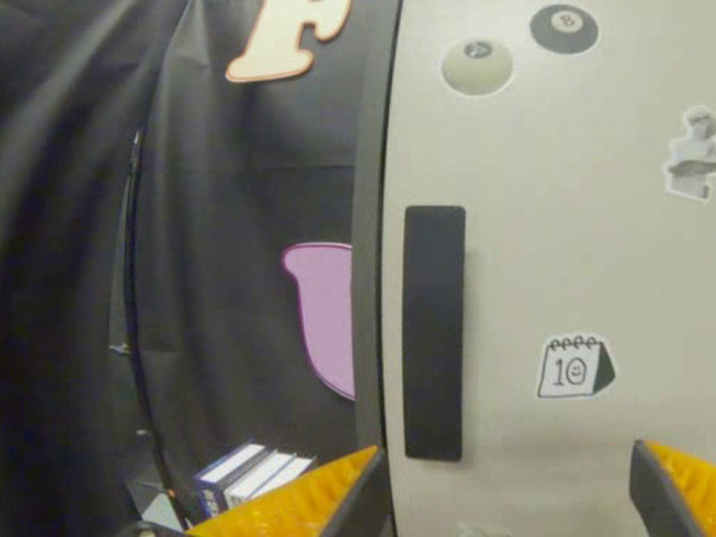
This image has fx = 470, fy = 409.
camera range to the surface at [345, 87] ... 71.7 centimeters
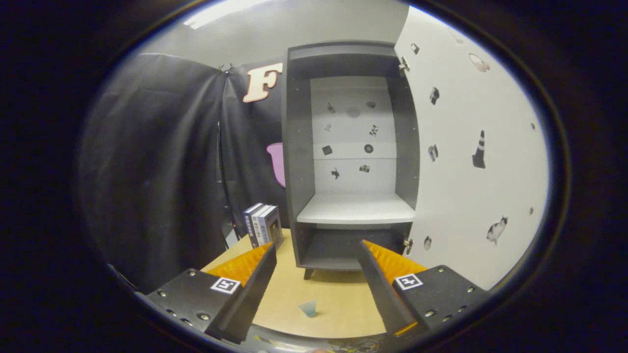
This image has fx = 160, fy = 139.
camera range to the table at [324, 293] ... 42.7 centimeters
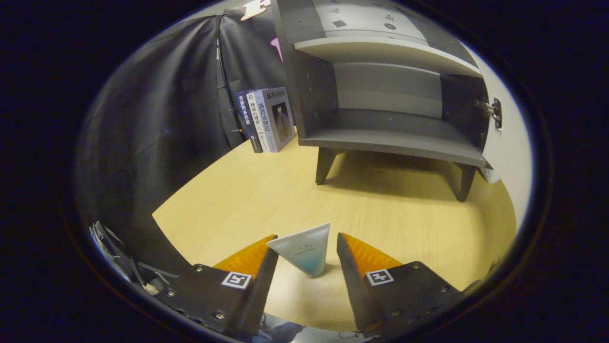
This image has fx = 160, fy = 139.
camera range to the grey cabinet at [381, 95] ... 37.3 centimeters
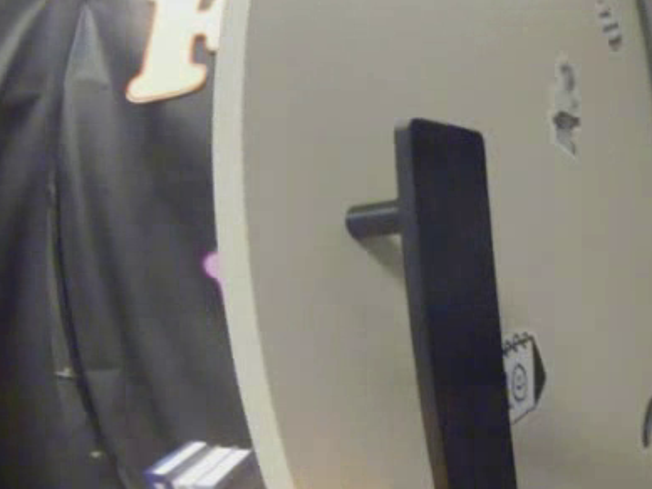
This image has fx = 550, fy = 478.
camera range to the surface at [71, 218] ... 99.1 centimeters
